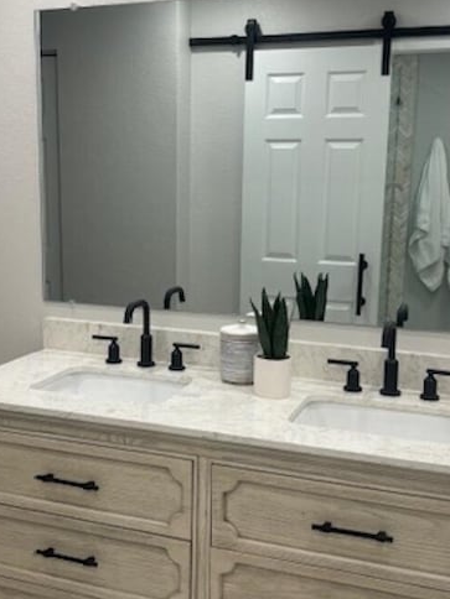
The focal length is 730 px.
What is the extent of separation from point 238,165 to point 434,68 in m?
0.61

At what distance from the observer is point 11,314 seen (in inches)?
101

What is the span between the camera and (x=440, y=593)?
1.64 meters

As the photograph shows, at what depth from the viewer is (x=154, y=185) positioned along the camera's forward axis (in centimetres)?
233

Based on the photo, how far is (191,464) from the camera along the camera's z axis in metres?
1.79

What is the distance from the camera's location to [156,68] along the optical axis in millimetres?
2278

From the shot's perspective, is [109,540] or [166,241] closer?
[109,540]

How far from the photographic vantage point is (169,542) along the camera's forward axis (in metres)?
1.84

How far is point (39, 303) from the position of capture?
2.52 meters

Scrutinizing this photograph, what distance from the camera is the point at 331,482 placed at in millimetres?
1694

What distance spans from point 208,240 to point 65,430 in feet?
2.45

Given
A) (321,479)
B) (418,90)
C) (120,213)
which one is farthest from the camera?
(120,213)

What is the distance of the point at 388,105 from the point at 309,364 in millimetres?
786

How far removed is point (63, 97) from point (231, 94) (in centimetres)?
58

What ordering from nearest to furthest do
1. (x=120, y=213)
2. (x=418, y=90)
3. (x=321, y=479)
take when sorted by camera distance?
(x=321, y=479), (x=418, y=90), (x=120, y=213)

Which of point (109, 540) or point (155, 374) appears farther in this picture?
point (155, 374)

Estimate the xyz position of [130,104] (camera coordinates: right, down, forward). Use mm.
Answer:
(-301, -623, 2314)

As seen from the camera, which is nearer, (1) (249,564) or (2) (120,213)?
(1) (249,564)

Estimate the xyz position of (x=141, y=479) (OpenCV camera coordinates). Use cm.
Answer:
(-21, 45, 184)

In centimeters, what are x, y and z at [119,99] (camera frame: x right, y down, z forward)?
(-34, -64, 232)

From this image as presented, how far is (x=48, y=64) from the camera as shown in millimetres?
2371

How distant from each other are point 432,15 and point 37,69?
1.24m

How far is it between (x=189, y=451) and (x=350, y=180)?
0.91 m
